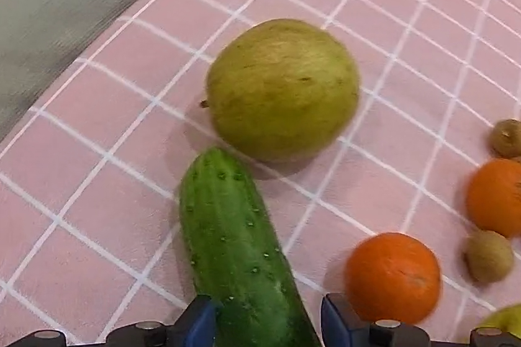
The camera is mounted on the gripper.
(1) If you crop this photo from the top edge downward, is the green pear seen at column 282, row 90 the last of the two to be cut away, compared with the green cucumber seen at column 248, row 278?
Solution: No
(2) Treating the picture as a map oriented with north at the top, which is further south: the green pear seen at column 282, row 90 or the green cucumber seen at column 248, row 278?
Solution: The green cucumber
